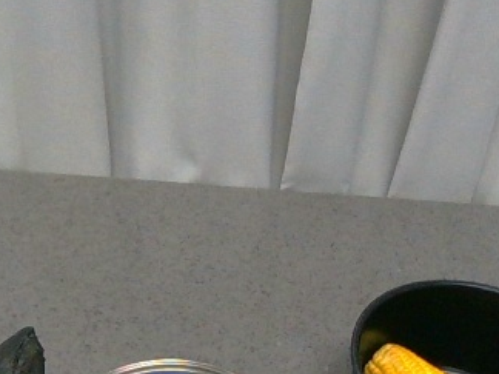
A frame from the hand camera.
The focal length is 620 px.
**L/R offset to the pot at <493, 337> from the tips?**
Probably 17.7 cm right.

**What forward distance along the gripper's axis separates the fingertips from the pot at <493, 337>?**
Approx. 27.2 cm.

